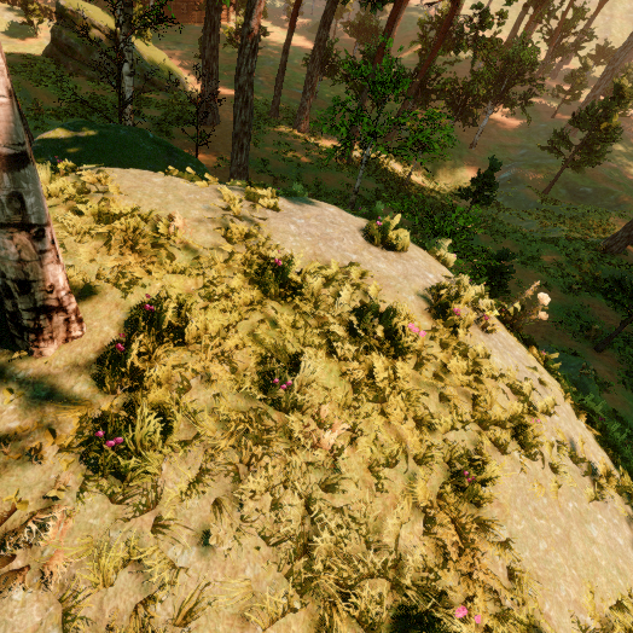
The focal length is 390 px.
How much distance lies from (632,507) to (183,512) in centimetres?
524

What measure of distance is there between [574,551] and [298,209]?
16.0 feet

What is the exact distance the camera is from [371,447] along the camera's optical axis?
3.35 metres

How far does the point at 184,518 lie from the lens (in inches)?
102

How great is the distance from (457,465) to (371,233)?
10.5 ft

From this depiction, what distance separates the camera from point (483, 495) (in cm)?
350

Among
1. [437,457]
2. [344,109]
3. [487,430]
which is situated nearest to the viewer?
[437,457]

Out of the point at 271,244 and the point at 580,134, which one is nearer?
the point at 271,244

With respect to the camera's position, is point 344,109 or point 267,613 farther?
point 344,109

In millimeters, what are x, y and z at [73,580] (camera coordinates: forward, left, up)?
(2221, 1411, -1516)

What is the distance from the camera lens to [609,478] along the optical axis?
481 cm

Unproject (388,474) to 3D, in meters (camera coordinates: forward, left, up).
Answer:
(3.29, -0.58, -1.29)

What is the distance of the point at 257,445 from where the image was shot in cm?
303

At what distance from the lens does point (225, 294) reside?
3912mm

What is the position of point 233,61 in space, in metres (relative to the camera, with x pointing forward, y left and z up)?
(40.49, 9.13, 27.98)

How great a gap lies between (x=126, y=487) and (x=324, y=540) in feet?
4.57

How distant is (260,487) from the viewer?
9.31 ft

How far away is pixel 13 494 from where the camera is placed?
2376 mm

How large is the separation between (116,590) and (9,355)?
1905mm

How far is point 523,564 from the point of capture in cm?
337

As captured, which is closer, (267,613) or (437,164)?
(267,613)

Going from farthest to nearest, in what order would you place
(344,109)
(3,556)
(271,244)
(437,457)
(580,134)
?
1. (580,134)
2. (344,109)
3. (271,244)
4. (437,457)
5. (3,556)

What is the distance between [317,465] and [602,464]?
360cm
